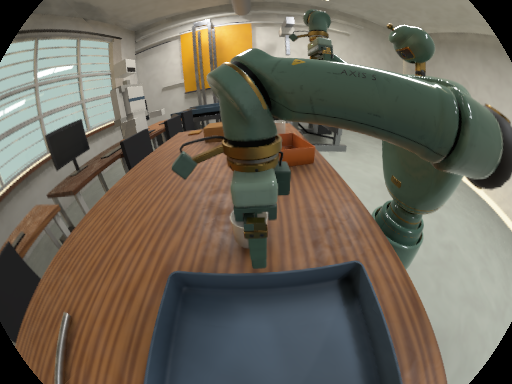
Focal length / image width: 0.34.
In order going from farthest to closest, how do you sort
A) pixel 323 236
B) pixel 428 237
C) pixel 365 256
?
1. pixel 428 237
2. pixel 323 236
3. pixel 365 256

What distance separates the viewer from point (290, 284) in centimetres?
24.3

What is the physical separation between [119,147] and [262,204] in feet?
6.19

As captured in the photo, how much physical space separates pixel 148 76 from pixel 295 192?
5641 millimetres

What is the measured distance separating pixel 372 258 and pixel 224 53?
493.5cm

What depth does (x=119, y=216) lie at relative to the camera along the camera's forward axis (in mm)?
420

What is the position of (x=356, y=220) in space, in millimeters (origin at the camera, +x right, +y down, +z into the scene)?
(245, 69, 368)

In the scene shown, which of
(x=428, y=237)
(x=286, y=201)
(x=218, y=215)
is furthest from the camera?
(x=428, y=237)

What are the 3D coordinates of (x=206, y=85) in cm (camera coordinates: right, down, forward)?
(-131.3, -282.4, 385.5)

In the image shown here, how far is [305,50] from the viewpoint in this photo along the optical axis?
3.42 meters

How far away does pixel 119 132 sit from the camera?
10.682 ft

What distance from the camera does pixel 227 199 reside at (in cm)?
47.2

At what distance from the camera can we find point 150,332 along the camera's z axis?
17.3 centimetres

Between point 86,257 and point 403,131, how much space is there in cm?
62.5

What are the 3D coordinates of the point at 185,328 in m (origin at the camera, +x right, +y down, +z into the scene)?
(-0.105, 0.204, 0.186)

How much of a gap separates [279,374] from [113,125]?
4901mm

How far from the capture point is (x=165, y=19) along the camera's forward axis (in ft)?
8.59

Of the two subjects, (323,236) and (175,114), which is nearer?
(323,236)

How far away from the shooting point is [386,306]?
0.18m

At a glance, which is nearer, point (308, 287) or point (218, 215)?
point (308, 287)

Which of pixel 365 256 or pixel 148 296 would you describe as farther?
pixel 365 256

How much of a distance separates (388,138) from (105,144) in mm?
4594

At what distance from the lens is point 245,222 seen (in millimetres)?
176
